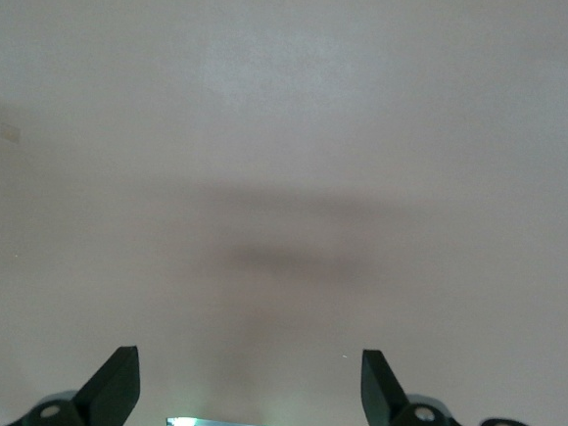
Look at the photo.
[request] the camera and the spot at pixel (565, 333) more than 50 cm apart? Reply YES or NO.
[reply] YES.
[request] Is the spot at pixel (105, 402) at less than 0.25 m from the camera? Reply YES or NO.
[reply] YES.
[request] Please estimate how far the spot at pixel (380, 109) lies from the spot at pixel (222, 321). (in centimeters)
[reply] 41.1 cm.
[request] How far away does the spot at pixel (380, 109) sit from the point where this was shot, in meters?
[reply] 0.537 m.
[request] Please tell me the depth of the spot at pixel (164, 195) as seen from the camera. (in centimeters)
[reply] 57.0 cm.
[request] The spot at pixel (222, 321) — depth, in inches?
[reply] 24.4 in.
